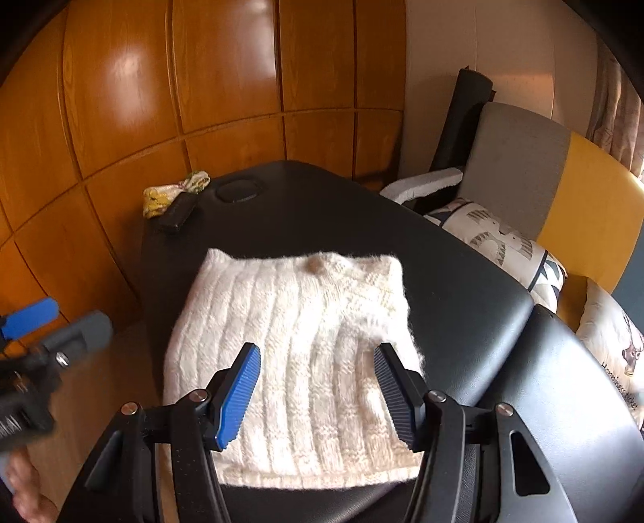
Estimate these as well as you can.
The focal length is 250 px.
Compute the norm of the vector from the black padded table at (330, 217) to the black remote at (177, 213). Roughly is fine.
About 328 millimetres.
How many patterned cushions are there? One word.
Two
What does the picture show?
An open gripper faces a folded cream knit garment on a black padded surface, with a curved wood-panelled wall and cushioned seating behind.
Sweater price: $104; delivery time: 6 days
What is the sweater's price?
The sweater's price is $104.
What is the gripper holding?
Nothing, it's open
